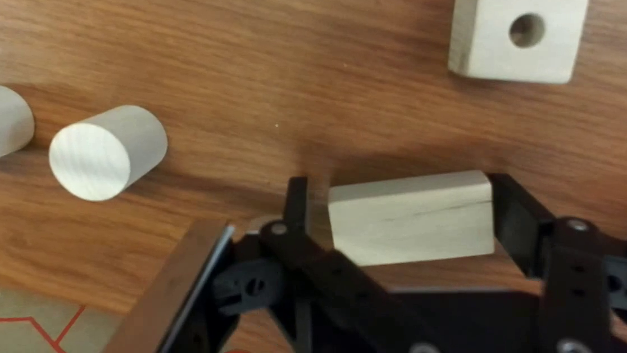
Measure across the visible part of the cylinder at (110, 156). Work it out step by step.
Physical span ≈ 2.8 cm
Edges: (95, 116), (123, 190)
Span in the image = √((123 − 95)² + (190 − 116)²) = 79 px
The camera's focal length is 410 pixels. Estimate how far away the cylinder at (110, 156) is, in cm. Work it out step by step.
Depth = focal length × physical span / span in the image = 410 × 2.8 / 79 = 14.5 cm
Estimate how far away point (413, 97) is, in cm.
16.1
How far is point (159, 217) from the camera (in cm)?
18.6
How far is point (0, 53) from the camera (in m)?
0.169
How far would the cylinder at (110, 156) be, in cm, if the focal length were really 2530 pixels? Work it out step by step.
Depth = focal length × physical span / span in the image = 2530 × 2.8 / 79 = 89.7 cm
